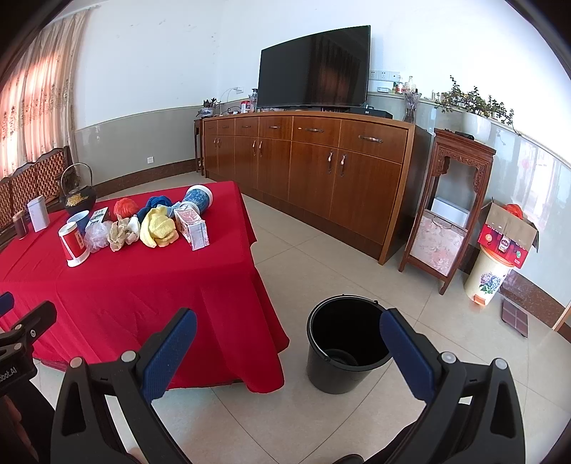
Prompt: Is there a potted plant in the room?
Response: Yes, there is a leafy green plant on the right side of the room.

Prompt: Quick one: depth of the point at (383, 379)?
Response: 587 mm

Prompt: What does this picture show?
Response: A room with a table under a red cloth holding assorted items, a black bin on the tiled floor, and a long wooden cabinet with a large screen on top.

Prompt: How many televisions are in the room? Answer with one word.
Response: One

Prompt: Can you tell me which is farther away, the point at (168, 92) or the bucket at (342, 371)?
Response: the point at (168, 92)

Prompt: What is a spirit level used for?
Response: Checking whether a surface is level

